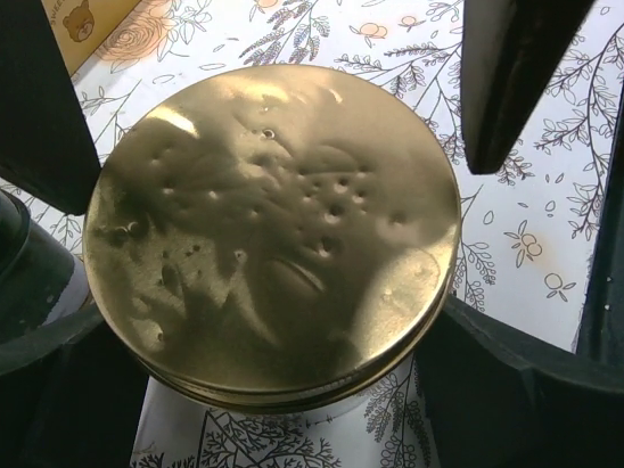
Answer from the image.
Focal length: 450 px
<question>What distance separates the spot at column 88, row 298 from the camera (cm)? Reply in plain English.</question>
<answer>15.8 cm, roughly.</answer>
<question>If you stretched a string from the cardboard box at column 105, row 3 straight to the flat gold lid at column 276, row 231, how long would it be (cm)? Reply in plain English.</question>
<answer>Looks like 20.4 cm.</answer>
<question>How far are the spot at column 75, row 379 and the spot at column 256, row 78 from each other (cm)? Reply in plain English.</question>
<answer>About 8.0 cm.</answer>
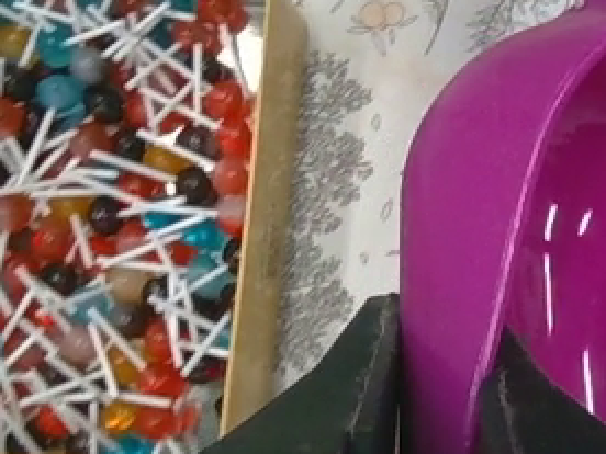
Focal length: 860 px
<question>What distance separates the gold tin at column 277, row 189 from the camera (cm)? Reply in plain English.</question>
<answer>30.5 cm, roughly.</answer>
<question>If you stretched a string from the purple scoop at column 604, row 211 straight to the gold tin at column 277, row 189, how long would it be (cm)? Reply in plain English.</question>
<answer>Looks like 16.6 cm.</answer>
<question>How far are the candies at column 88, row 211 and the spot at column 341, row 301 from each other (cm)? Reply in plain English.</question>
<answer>About 9.5 cm.</answer>
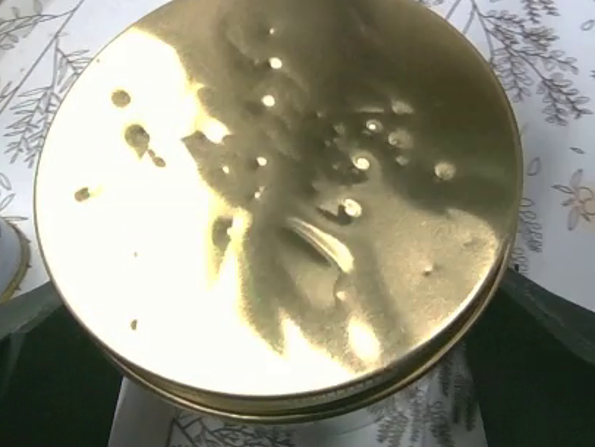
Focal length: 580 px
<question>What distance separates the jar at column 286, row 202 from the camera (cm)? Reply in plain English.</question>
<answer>9.0 cm, roughly.</answer>
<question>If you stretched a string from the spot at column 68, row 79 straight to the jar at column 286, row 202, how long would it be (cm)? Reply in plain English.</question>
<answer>Looks like 13.8 cm.</answer>
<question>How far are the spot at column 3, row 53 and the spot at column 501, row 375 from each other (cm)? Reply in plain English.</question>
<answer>About 19.4 cm.</answer>
